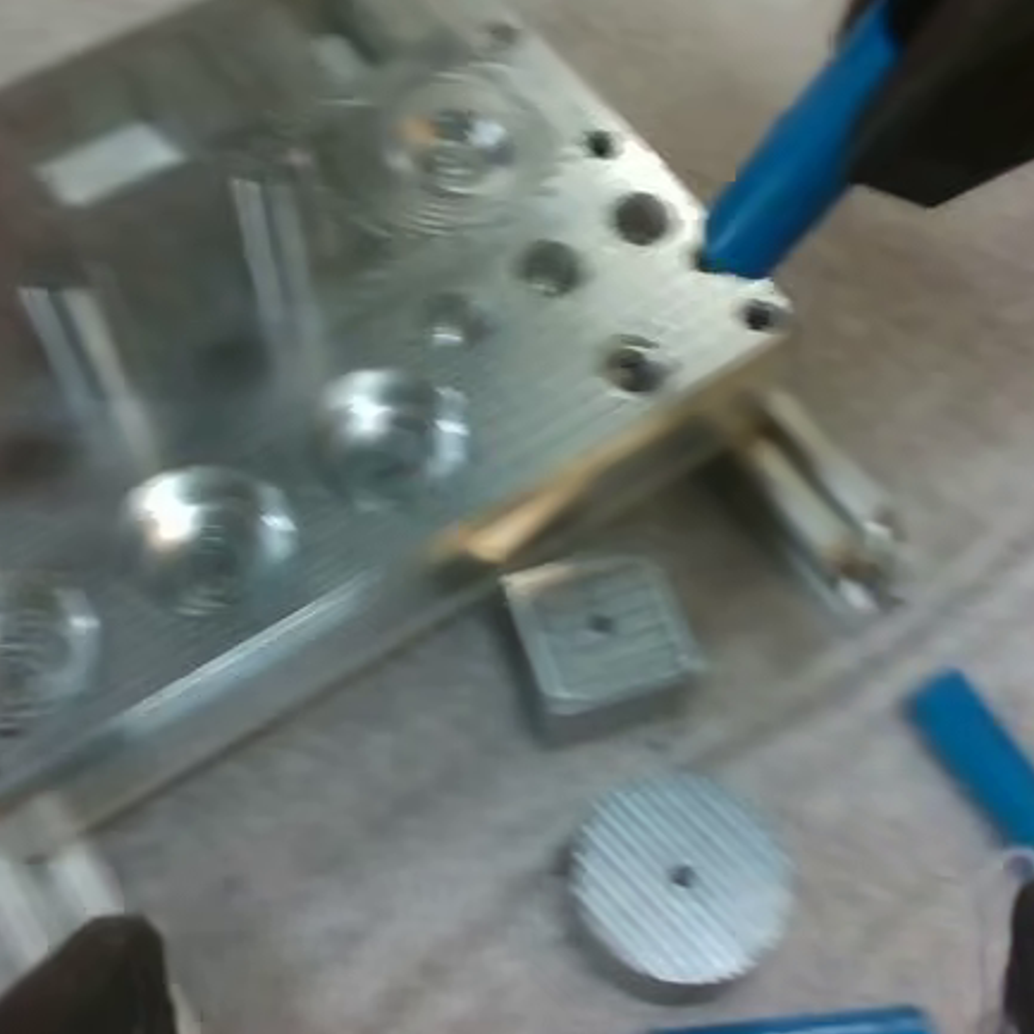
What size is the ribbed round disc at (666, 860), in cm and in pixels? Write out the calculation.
Actual size ≈ 4.9 cm
Opposite edges: (630, 787), (727, 982)
Size in pixels = √((727 - 630)² + (982 - 787)²) = 218 px
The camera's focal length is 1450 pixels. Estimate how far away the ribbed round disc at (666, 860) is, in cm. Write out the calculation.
Depth = focal length · actual size / size in pixels = 1450 · 4.9 / 218 = 32.6 cm
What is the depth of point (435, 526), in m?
0.35
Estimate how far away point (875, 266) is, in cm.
46.3
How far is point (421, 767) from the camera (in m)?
0.38
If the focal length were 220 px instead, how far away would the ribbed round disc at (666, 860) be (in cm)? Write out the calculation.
Depth = focal length · actual size / size in pixels = 220 · 4.9 / 218 = 4.9 cm
